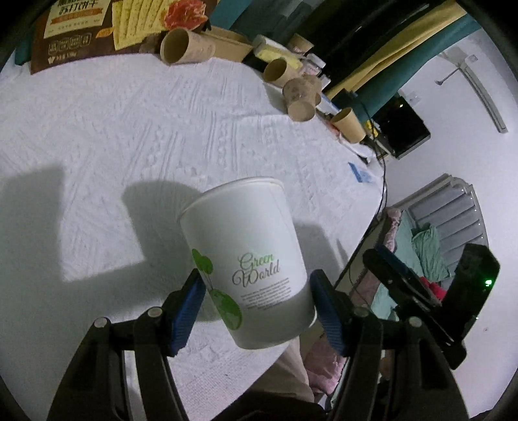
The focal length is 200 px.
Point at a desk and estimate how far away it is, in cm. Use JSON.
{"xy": [129, 136], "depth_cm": 15.5}
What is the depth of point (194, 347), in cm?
11.7
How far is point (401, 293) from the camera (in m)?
0.127
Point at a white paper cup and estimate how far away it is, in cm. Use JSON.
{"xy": [248, 262], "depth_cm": 8.6}
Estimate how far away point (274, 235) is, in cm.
9.1
